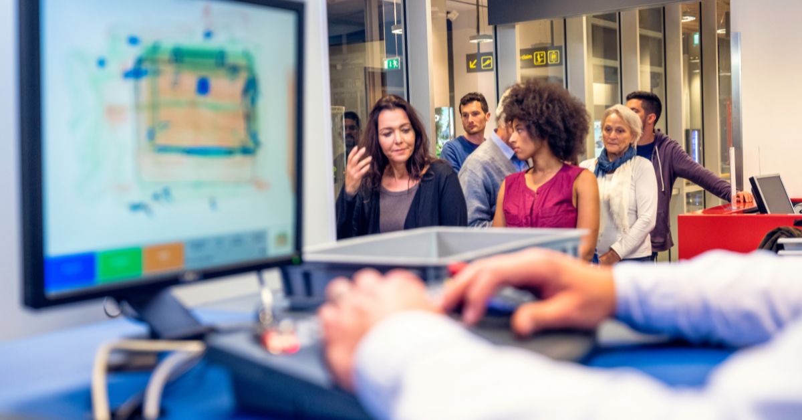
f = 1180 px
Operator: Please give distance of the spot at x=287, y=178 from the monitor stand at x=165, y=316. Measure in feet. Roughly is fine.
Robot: 1
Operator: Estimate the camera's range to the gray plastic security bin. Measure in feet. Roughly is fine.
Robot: 8
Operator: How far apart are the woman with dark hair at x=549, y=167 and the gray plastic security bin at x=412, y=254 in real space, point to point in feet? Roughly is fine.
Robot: 7
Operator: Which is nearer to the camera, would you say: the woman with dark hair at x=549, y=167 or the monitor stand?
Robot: monitor stand
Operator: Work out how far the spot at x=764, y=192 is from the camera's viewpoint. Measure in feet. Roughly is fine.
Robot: 19
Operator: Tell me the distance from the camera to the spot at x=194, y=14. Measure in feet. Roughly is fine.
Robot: 7
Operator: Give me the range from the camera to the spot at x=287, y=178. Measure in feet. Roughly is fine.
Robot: 7
